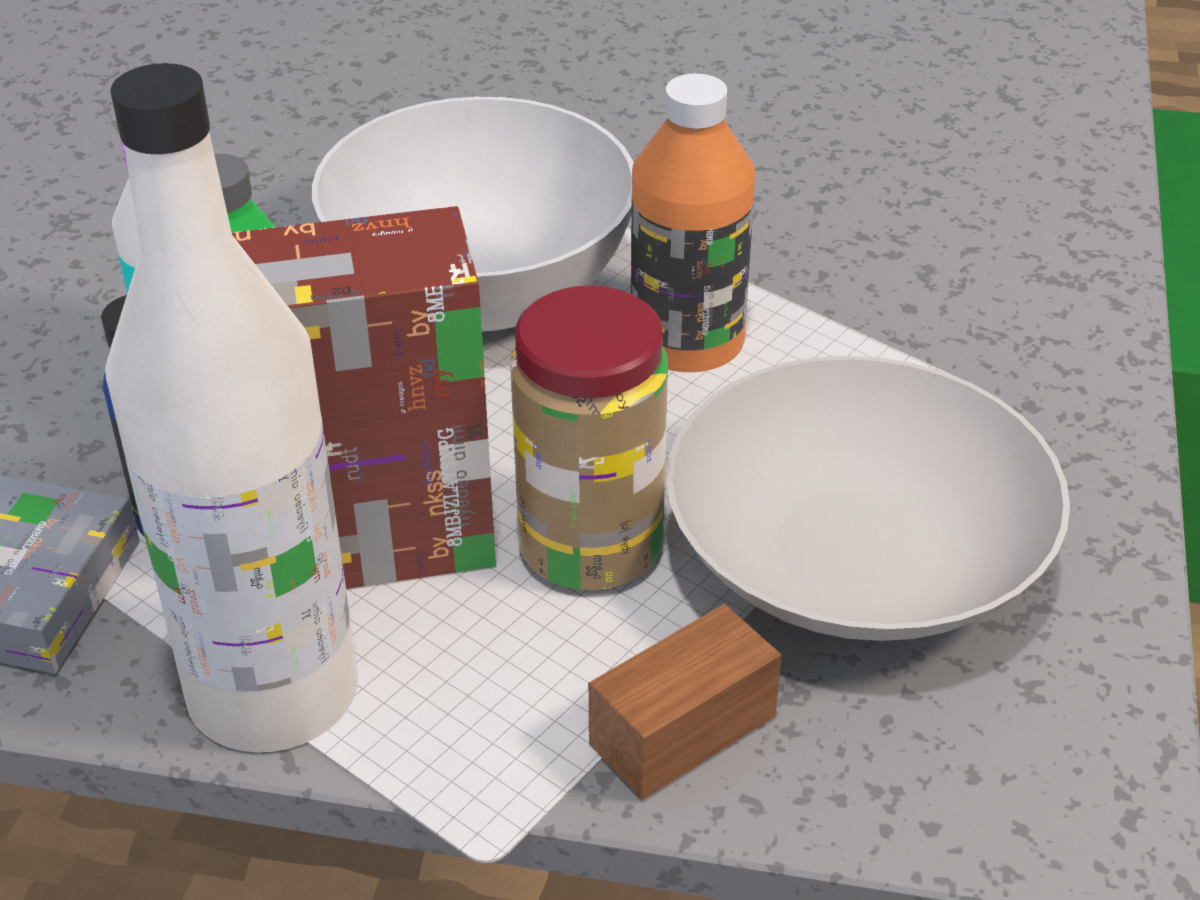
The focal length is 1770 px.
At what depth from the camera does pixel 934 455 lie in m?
0.873

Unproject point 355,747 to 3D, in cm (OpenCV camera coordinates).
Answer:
(-10.5, 12.8, 75.8)

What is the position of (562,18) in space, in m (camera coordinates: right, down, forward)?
(-0.026, -0.303, 1.243)

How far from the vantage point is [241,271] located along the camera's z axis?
0.629 metres

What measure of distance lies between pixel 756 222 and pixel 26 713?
20.08 inches

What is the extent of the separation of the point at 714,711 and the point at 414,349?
19.6 cm

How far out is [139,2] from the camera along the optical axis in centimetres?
126.3

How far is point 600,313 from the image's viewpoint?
0.767m

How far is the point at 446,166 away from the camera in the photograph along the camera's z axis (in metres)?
1.034

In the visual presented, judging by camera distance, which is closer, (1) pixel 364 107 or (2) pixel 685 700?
(2) pixel 685 700

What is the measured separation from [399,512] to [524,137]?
0.313 metres

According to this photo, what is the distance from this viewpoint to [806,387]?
88.2 cm

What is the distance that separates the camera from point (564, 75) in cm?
118.4

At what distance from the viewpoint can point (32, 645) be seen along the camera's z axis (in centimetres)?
77.9

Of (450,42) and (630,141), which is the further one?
(450,42)

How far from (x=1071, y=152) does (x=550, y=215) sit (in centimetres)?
33.9

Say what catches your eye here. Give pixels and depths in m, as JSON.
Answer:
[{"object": "box", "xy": [394, 385], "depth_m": 0.753}, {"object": "bowl", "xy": [499, 185], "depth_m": 1.038}]

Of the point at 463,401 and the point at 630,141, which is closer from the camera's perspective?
the point at 463,401
